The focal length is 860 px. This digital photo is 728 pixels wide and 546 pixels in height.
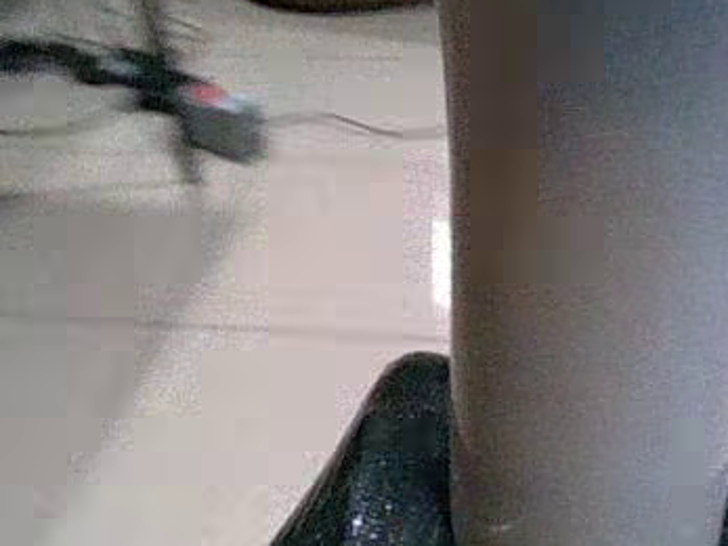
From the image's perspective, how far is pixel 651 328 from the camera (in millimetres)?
52

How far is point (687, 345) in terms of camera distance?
5.2cm

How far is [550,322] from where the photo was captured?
5.3cm

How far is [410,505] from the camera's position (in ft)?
0.200

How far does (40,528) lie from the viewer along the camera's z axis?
93.6cm

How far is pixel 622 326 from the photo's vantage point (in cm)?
5.2

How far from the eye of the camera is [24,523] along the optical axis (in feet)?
3.093

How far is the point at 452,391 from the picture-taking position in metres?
0.063

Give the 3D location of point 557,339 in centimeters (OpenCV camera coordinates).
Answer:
(1.2, 0.4, 5.3)

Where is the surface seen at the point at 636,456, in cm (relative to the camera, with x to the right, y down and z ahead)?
(1.8, 1.2, 5.4)

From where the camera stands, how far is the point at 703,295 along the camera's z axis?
5.1 centimetres

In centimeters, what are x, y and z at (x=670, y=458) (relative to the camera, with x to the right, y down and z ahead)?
(2.0, 1.2, 5.4)
